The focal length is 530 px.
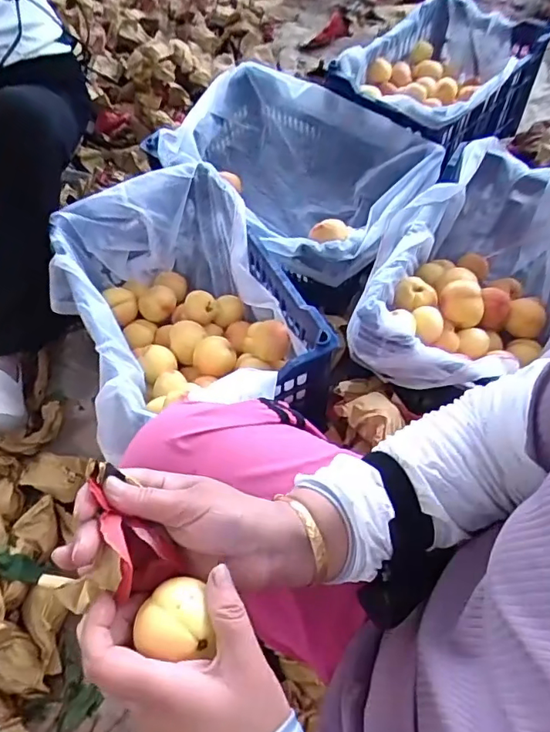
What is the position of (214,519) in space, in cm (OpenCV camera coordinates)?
(-3.8, 9.6, 32.4)

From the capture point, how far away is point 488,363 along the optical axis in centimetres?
70.9

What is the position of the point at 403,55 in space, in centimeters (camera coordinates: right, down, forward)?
(29.9, -72.1, 125.5)

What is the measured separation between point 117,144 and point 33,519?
3.143 feet

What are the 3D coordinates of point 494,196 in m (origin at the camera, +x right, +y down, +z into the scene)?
(0.383, -0.295, 0.938)

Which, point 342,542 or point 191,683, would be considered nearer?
point 191,683

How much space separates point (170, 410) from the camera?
1.604 ft

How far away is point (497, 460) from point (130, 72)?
1.376 meters

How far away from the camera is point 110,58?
4.479ft

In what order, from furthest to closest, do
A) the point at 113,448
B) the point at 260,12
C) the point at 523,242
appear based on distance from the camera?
the point at 260,12, the point at 523,242, the point at 113,448

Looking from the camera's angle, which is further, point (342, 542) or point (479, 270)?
point (479, 270)

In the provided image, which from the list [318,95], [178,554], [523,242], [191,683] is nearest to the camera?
[191,683]

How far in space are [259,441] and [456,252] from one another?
2.359 feet

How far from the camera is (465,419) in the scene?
409 mm

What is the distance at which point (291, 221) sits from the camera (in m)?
1.150

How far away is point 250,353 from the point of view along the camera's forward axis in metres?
0.886

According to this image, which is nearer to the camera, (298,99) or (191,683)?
(191,683)

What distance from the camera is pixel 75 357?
1049mm

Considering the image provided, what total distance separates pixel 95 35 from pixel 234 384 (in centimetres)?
114.2

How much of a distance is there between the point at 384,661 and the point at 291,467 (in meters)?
0.166

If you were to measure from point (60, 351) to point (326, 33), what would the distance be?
1175 millimetres

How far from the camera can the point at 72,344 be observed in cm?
107.1

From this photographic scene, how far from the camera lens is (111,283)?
1.011m
